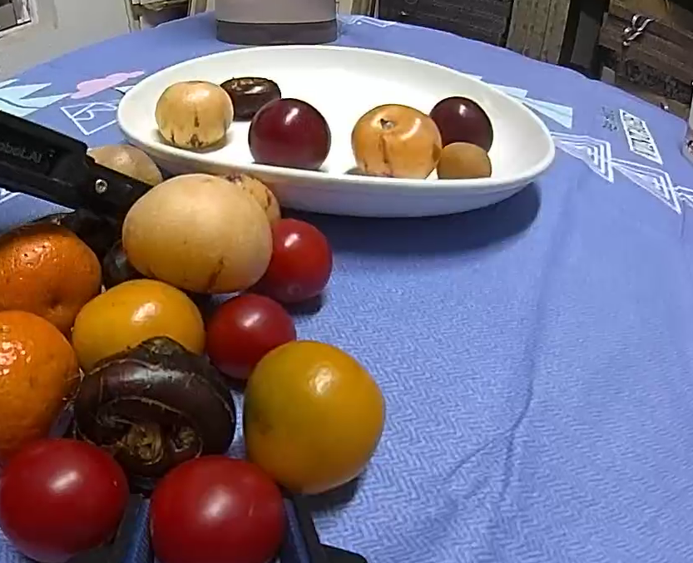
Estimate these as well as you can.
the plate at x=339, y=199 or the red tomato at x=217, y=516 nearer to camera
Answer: red tomato
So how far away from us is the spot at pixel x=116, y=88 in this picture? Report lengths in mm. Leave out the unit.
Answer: 420
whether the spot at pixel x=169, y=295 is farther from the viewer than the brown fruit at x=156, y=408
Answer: Yes
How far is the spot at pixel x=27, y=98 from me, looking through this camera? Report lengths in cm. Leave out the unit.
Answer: 41.3
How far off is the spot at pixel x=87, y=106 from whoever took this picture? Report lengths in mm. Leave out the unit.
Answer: 380
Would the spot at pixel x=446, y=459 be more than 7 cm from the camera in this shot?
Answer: Yes
